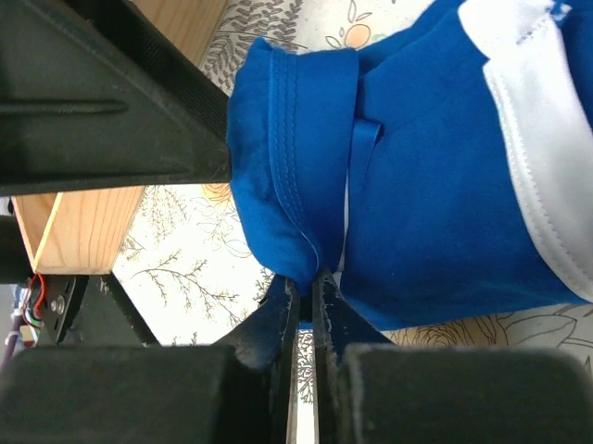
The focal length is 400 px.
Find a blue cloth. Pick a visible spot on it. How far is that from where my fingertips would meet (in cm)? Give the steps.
Where the fingertips would meet: at (307, 275), depth ≈ 14.9 cm
Blue cloth: at (380, 111), depth ≈ 13.3 cm
Ahead = object depth - fingertip depth = 13.3 - 14.9 = -1.6 cm
Right of the fingertips ≈ 2.4 cm
Down from the fingertips ≈ -5.7 cm
Distance = √(ahead² + right² + down²) = √((-1.6)² + 2.4² + (-5.7)²) = 6.4 cm
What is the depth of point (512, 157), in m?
0.097
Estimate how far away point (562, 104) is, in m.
0.091
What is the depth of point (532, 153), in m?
0.094
